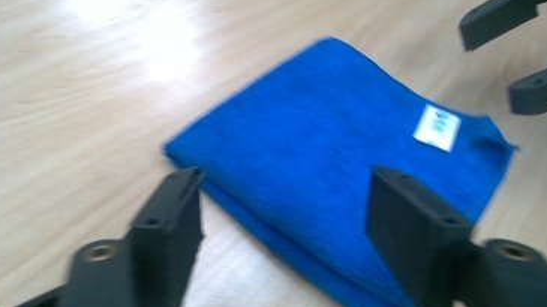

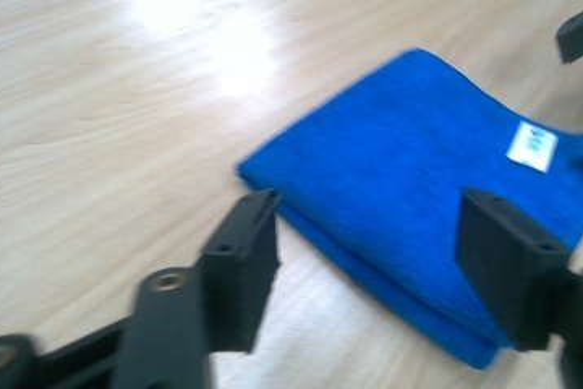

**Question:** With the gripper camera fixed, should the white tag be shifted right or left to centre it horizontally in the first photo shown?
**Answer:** left

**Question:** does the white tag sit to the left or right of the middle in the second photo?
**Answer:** right

